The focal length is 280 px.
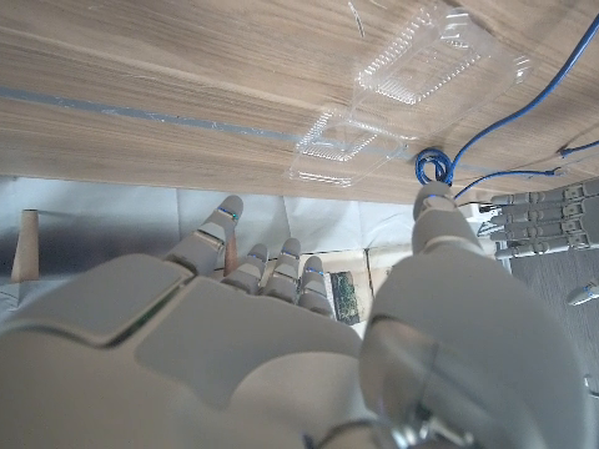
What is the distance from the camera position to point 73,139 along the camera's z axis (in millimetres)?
420

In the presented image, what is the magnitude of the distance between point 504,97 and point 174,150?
0.485 m

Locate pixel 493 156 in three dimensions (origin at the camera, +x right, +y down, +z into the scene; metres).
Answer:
(0.398, -0.128, 0.537)

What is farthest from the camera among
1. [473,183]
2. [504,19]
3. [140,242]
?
[473,183]

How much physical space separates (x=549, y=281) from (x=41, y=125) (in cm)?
252.7

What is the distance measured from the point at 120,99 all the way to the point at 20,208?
1.218 feet

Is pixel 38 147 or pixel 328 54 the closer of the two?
pixel 328 54

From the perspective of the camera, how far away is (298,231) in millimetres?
706

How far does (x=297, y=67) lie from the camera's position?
11.76 inches

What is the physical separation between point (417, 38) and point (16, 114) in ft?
1.492

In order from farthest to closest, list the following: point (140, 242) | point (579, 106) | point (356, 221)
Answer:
point (356, 221), point (140, 242), point (579, 106)

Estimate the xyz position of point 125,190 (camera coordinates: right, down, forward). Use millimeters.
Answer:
(-348, -63, 601)

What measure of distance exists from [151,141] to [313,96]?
253 mm

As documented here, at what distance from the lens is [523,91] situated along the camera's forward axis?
0.346 m

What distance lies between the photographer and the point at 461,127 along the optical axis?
42.8cm

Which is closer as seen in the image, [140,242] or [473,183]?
[140,242]

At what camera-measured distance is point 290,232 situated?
69.8cm

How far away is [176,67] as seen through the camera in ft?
0.972

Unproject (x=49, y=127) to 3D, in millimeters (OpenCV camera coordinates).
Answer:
(-317, -113, 391)

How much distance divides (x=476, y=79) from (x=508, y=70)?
0.108 ft

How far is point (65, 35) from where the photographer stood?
26.0 cm

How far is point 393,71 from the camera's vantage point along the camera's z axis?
11.99 inches

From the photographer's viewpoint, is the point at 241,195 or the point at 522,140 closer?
the point at 522,140
